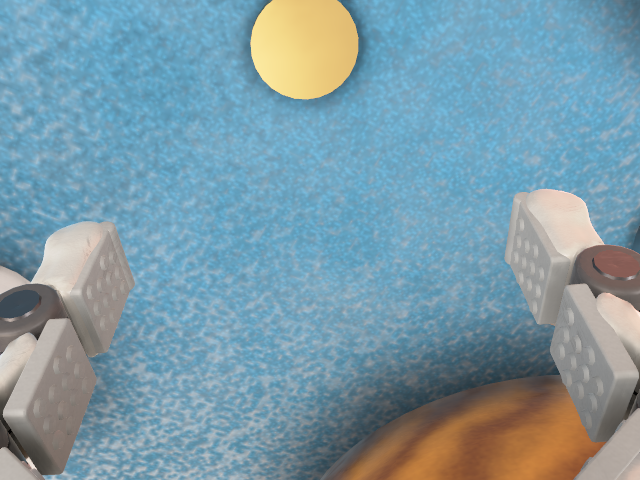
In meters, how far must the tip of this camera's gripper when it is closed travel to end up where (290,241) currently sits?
0.172

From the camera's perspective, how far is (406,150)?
280mm

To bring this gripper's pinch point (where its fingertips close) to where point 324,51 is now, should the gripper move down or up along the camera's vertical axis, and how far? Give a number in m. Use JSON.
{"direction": "up", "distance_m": 0.076}

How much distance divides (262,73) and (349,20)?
41 mm

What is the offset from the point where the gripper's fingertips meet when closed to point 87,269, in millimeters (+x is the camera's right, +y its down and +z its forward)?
(-43, 6, -17)

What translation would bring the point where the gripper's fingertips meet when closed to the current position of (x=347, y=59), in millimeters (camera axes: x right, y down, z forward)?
(12, -74, 119)

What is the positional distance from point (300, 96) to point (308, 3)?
1.48 inches

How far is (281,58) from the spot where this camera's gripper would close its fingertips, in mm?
139

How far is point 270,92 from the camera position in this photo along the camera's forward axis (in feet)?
0.856

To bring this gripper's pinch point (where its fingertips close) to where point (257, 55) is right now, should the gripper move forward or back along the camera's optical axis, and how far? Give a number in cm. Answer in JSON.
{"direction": "forward", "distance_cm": 11.6}

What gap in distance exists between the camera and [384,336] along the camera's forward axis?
340 mm

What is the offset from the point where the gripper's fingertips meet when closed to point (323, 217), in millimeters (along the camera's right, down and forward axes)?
(3, -10, 166)

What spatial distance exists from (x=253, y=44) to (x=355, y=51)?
0.137 ft

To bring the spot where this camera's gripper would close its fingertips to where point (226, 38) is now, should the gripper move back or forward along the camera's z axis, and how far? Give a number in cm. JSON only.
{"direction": "forward", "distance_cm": 11.7}

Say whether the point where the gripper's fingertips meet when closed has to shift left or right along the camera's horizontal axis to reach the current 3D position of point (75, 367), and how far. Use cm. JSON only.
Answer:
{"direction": "left", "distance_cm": 4.1}

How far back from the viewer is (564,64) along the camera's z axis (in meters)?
0.264

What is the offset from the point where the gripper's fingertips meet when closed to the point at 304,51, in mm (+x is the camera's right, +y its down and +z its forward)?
(-5, -76, 116)

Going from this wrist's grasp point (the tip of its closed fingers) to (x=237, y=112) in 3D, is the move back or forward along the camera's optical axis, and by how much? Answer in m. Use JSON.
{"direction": "forward", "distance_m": 0.134}

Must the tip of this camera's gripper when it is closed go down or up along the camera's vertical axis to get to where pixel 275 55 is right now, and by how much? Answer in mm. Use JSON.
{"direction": "up", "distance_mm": 75}

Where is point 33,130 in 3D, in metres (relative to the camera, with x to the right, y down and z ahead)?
(-0.124, -0.047, 0.262)
